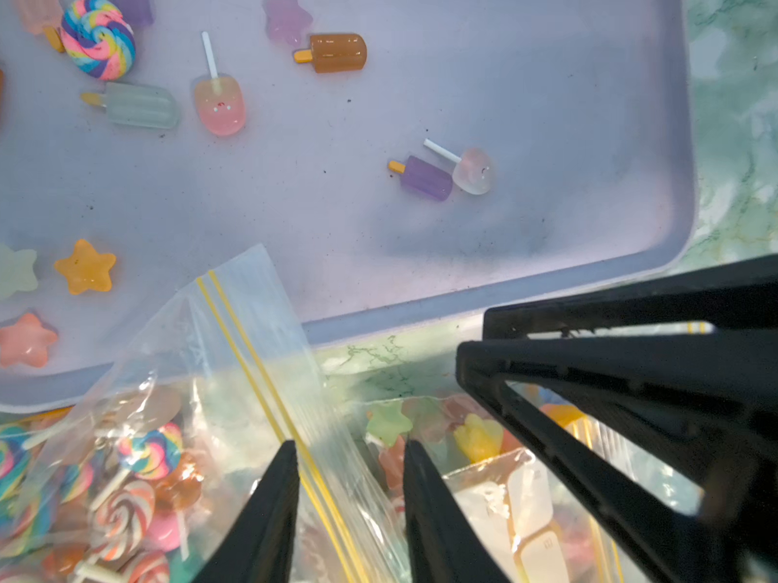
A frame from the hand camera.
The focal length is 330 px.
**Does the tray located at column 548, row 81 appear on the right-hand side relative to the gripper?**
Yes.

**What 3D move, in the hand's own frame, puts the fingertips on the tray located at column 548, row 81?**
Right 112 millimeters, up 95 millimeters and forward 143 millimeters.

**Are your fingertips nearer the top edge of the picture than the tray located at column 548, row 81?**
No.

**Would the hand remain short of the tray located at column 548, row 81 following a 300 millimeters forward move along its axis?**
No.

